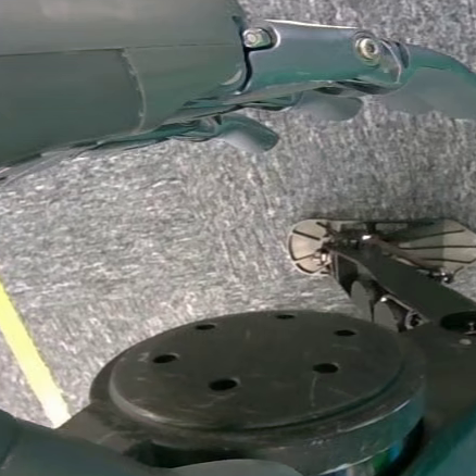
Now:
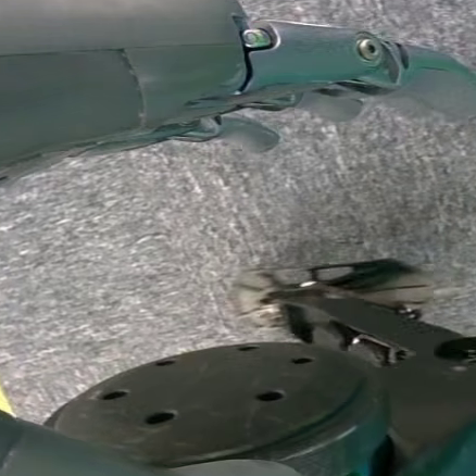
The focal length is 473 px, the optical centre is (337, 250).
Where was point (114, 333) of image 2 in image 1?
[126, 272]
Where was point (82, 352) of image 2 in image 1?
[94, 288]
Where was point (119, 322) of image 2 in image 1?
[131, 263]
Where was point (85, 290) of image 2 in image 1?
[99, 229]
